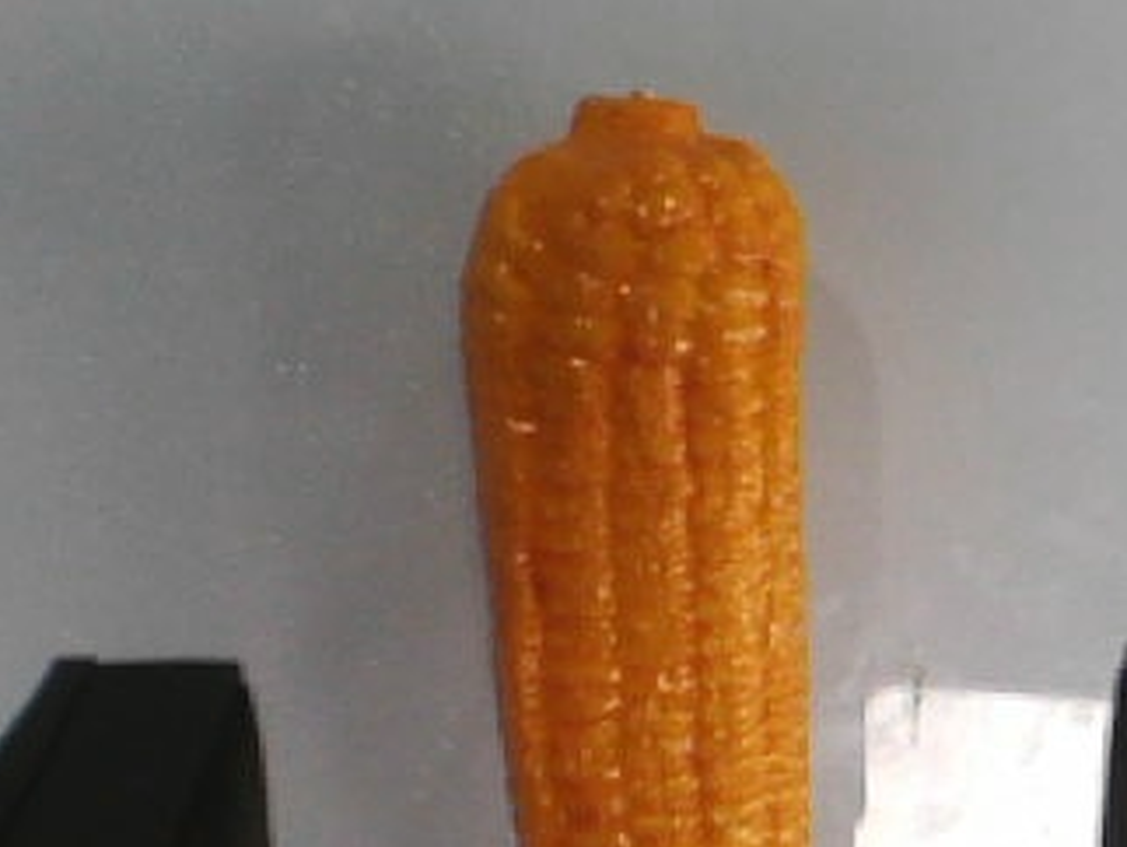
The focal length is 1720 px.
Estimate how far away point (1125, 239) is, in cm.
25.5
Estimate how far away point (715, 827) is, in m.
0.22
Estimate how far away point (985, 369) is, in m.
0.26
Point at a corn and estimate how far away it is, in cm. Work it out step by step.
Position in the image: (638, 253)
Edges: (495, 612), (803, 608)
Size in the image = √((803 - 495)² + (612 - 608)²) = 308 px
Actual size ≈ 3.9 cm
Distance from the camera = focal length × actual size / size in the image = 1720 × 3.9 / 308 = 21.8 cm
